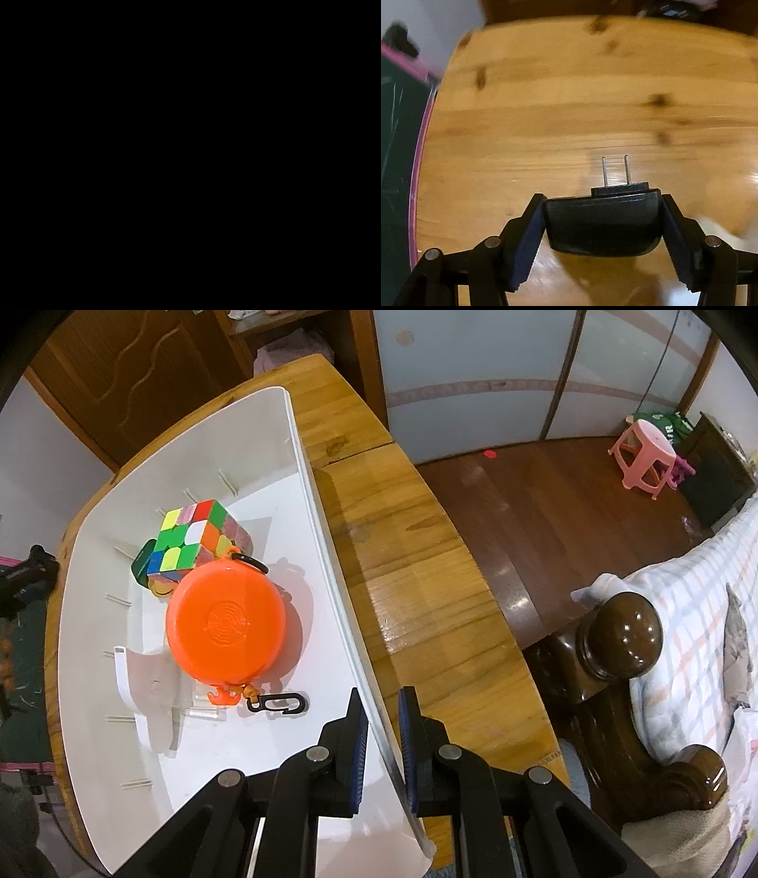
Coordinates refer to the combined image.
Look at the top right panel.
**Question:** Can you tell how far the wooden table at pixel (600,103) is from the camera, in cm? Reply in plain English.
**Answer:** The wooden table at pixel (600,103) has a depth from the camera of 23.3 cm.

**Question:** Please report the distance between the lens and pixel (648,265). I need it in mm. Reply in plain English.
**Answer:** The camera is separated from pixel (648,265) by 174 mm.

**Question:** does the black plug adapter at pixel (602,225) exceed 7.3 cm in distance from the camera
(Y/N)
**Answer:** Y

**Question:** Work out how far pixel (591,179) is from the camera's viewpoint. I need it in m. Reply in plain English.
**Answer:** Relative to the camera, pixel (591,179) sits at a depth of 0.206 m.

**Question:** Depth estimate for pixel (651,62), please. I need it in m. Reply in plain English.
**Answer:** Pixel (651,62) has a depth from the camera of 0.250 m.

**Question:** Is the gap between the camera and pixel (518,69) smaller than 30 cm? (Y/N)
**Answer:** Y

